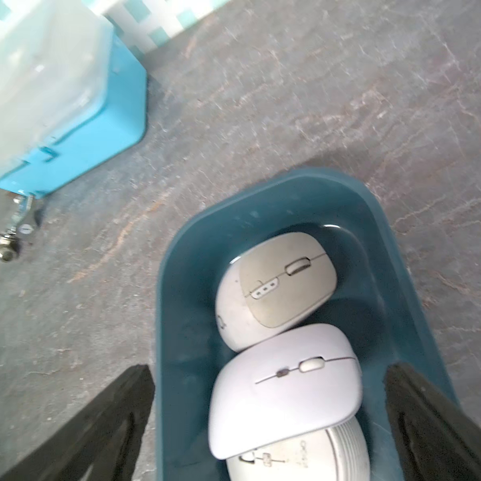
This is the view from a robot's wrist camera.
> Swinging the camera right or left: which one points it more at the dark teal storage box at pixel (320, 203)?
Right
> To hold on to the dark teal storage box at pixel (320, 203) for as long as possible while panning, which way should the camera go, left or right?
Right
